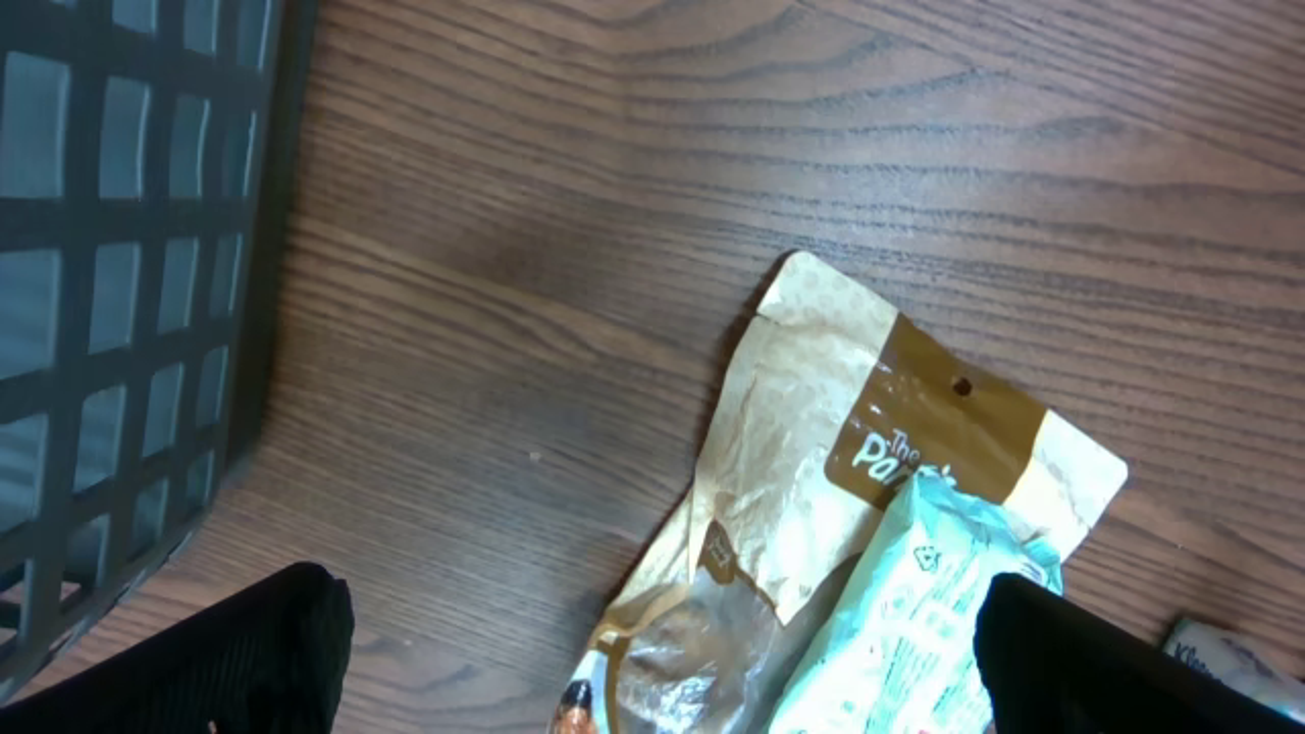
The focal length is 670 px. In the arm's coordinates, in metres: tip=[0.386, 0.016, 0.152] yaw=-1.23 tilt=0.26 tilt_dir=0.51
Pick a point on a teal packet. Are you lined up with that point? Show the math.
Teal packet: at (885, 675)
Going straight down, the gripper lands at: (671, 377)
Error right in the picture ≈ 0.072 m
Error up in the picture ≈ -0.087 m
Picture right, in the arm's axes = (cos(yaw), sin(yaw)) = (cos(-1.23), sin(-1.23)) = (0.334, -0.942)
Picture up, in the arm's axes = (-sin(yaw), cos(yaw)) = (0.942, 0.334)
Move = error right · picture right + error up · picture up = 0.072 · (0.334, -0.942) + (-0.087) · (0.942, 0.334) = (-0.058, -0.097) m
Goal = tip + move = (0.386, 0.016) + (-0.058, -0.097) = (0.328, -0.081) m
Length of the move = √((-0.058)² + (-0.097)²) = 0.113 m
Lined up (within 0.02 m)? 0.113 ≥ 0.02, so no
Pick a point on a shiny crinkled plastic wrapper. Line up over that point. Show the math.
Shiny crinkled plastic wrapper: at (853, 406)
Going straight down, the gripper lands at: (671, 377)
Error right in the picture ≈ 0.062 m
Error up in the picture ≈ -0.003 m
Picture right, in the arm's axes = (cos(yaw), sin(yaw)) = (cos(-1.23), sin(-1.23)) = (0.334, -0.942)
Picture up, in the arm's axes = (-sin(yaw), cos(yaw)) = (0.942, 0.334)
Move = error right · picture right + error up · picture up = 0.062 · (0.334, -0.942) + (-0.003) · (0.942, 0.334) = (0.018, -0.059) m
Goal = tip + move = (0.386, 0.016) + (0.018, -0.059) = (0.404, -0.043) m
Length of the move = √(0.018² + (-0.059)²) = 0.062 m
Lined up to begin with (within 0.02 m)? 0.062 ≥ 0.02, so no
